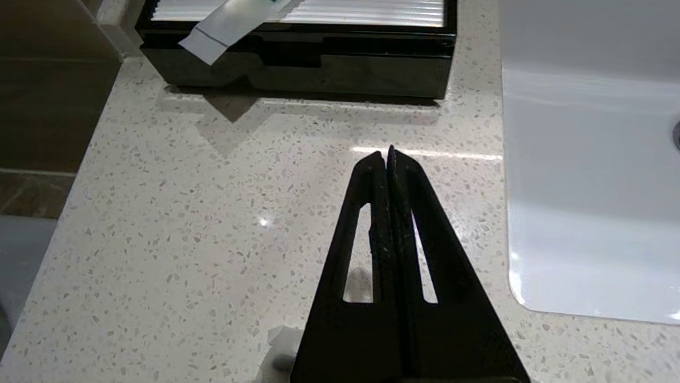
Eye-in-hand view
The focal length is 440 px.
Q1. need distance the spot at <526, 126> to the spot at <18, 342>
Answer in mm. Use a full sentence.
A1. The spot at <526, 126> and the spot at <18, 342> are 473 mm apart.

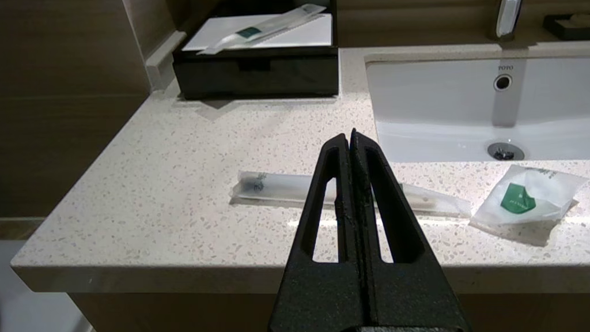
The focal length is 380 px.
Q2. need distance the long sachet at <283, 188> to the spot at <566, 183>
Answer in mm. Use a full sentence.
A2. The long sachet at <283, 188> and the spot at <566, 183> are 245 mm apart.

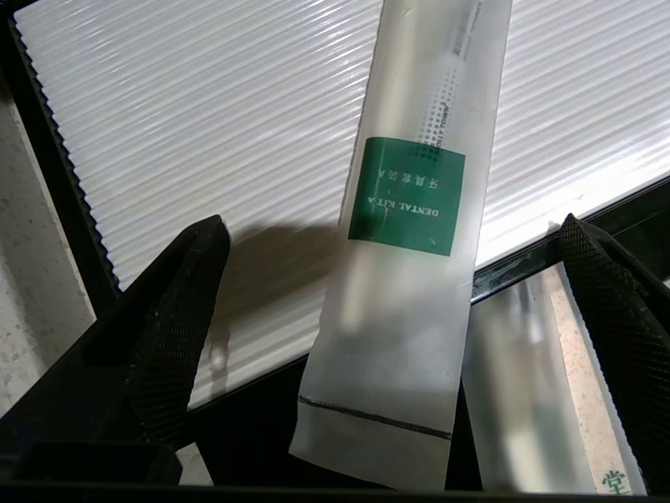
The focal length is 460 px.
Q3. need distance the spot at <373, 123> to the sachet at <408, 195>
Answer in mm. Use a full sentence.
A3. The spot at <373, 123> and the sachet at <408, 195> are 23 mm apart.

